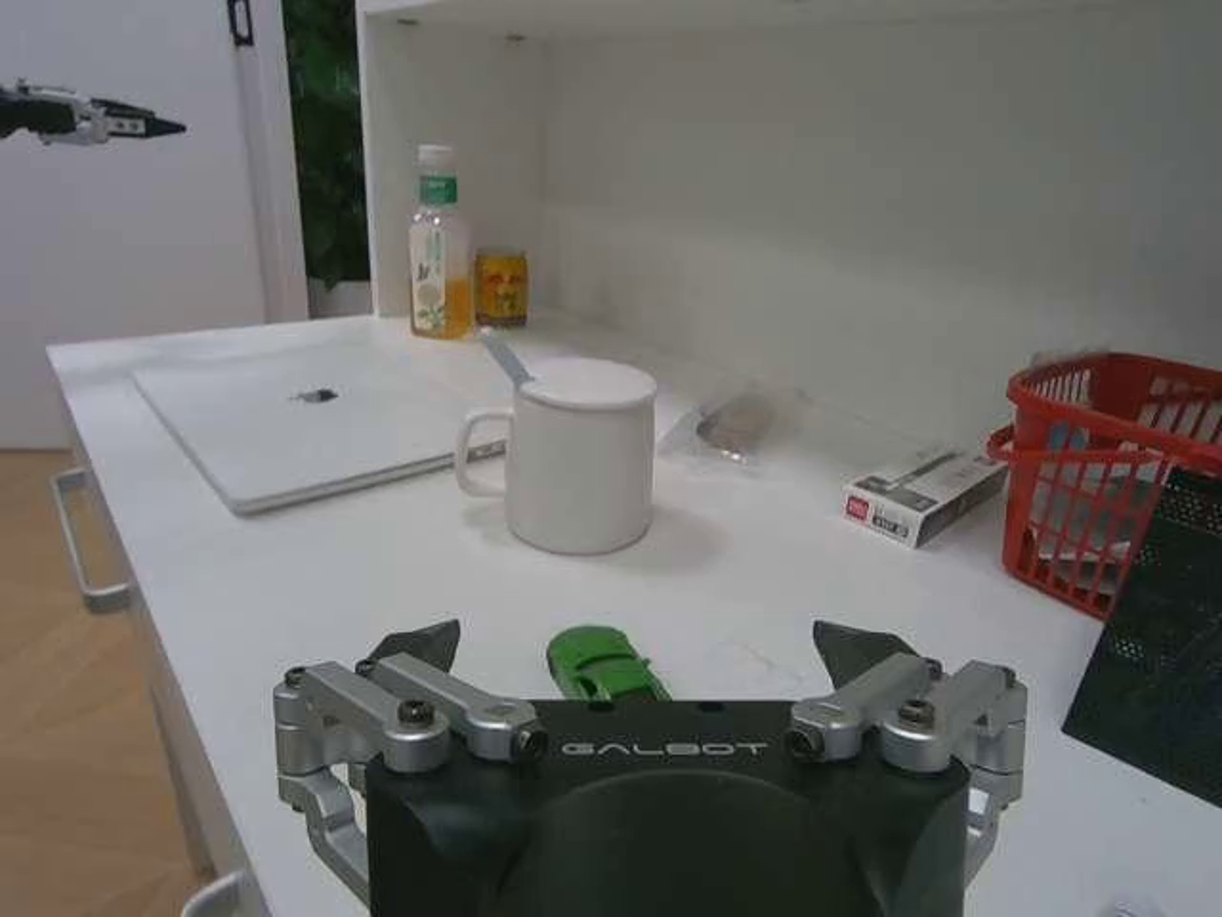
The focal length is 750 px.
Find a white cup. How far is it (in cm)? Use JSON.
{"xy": [579, 459], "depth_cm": 42.0}
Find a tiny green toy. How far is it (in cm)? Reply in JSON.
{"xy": [596, 663], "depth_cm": 31.8}
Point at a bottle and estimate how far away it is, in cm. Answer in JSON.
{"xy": [440, 237], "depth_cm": 80.3}
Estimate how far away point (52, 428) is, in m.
2.034
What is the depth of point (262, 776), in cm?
27.9
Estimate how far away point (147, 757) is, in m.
1.085
